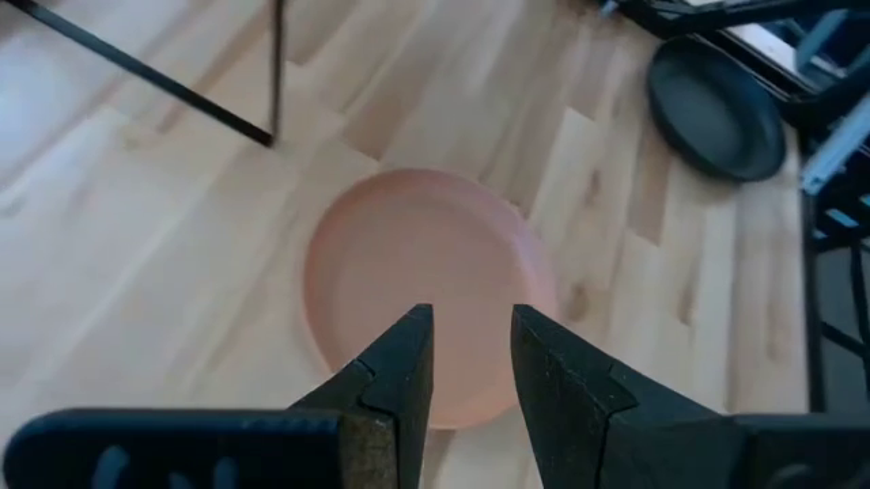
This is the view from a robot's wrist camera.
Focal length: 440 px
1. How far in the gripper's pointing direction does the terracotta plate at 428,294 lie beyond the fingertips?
The terracotta plate at 428,294: 0.197 metres.
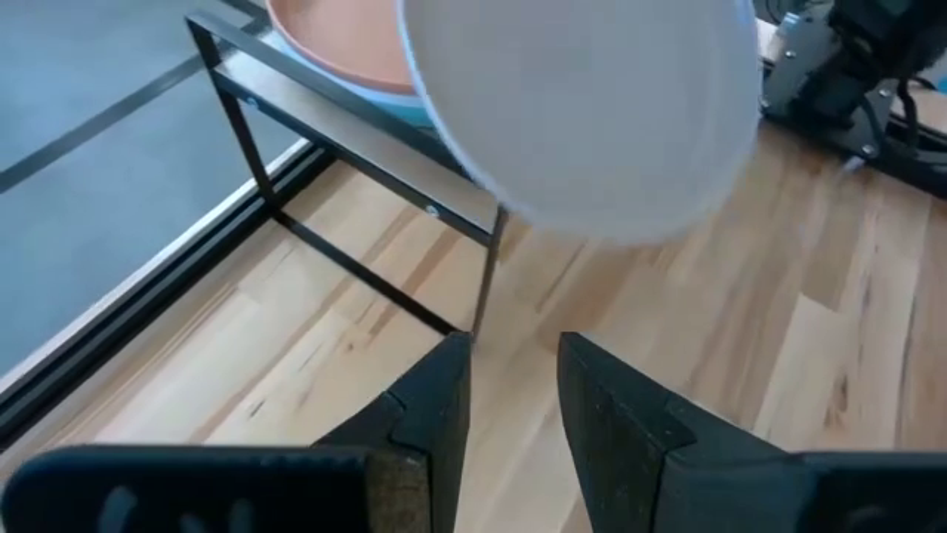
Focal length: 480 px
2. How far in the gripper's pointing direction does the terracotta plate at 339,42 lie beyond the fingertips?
The terracotta plate at 339,42: 0.234 metres.
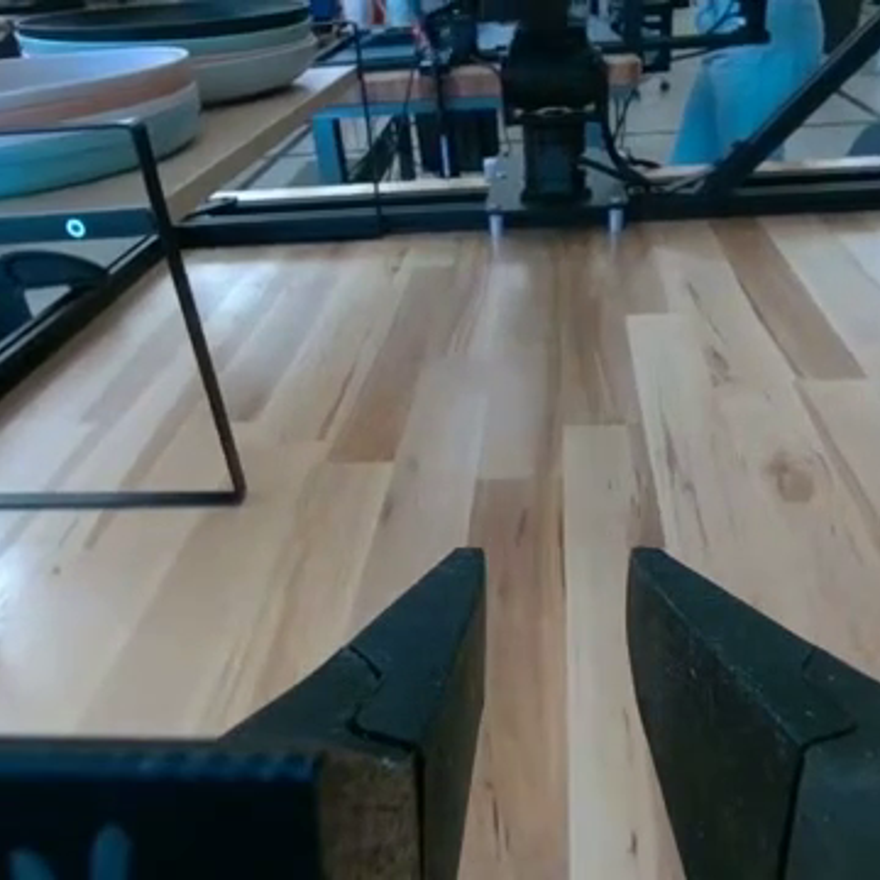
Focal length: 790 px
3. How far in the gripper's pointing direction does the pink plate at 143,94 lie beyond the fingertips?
The pink plate at 143,94: 0.308 metres.
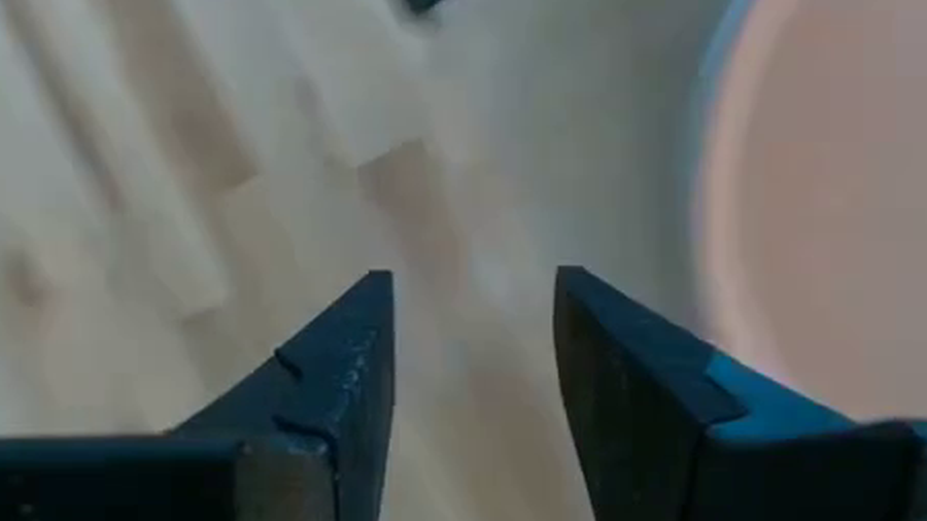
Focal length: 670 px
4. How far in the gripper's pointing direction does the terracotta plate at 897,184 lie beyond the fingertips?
The terracotta plate at 897,184: 0.052 metres.
